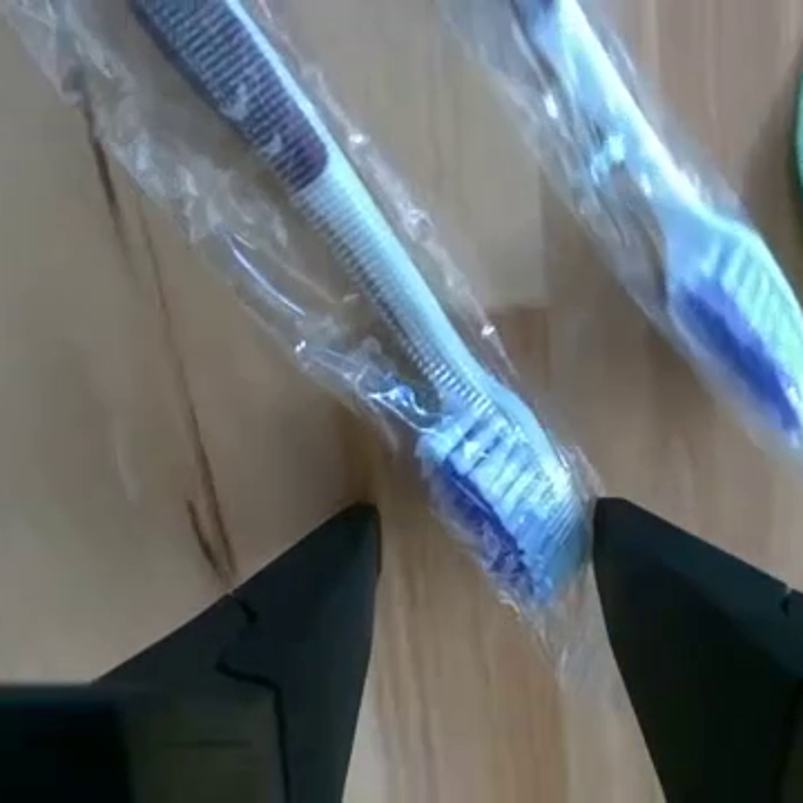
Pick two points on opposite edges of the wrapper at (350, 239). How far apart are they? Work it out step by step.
True size: about 2.4 cm
Edges: (258, 320), (404, 193)
Apparent size = sqrt((404 - 258)^2 + (320 - 193)^2) = 194 px
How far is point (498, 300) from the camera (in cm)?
9.3
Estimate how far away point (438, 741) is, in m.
0.107
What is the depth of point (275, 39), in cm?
8.3
